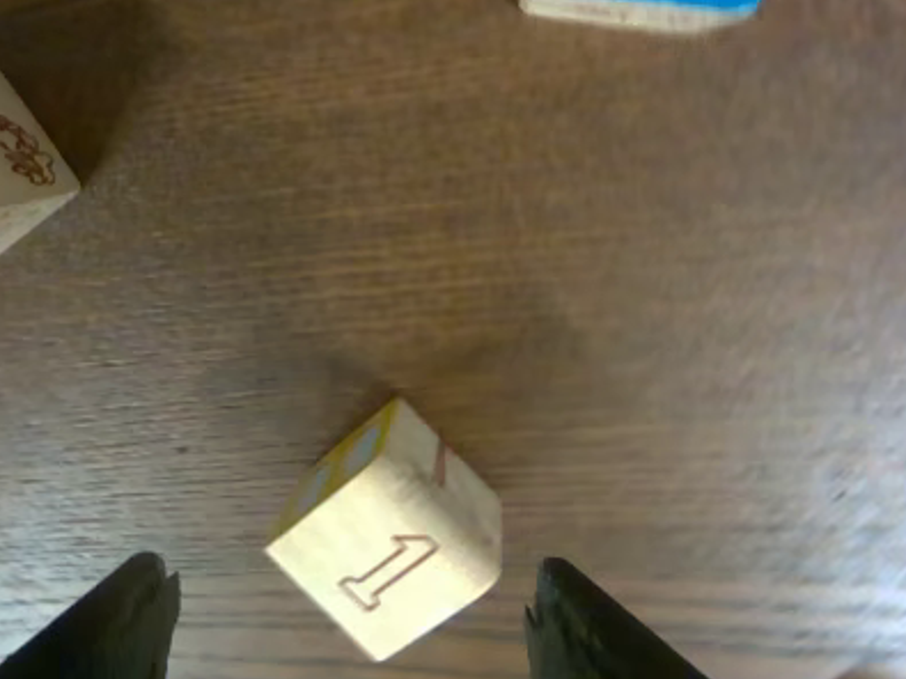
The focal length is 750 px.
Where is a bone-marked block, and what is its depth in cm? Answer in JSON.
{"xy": [386, 537], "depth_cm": 12.8}
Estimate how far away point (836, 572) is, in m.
0.14
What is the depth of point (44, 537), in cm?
18.2
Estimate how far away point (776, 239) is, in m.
0.13
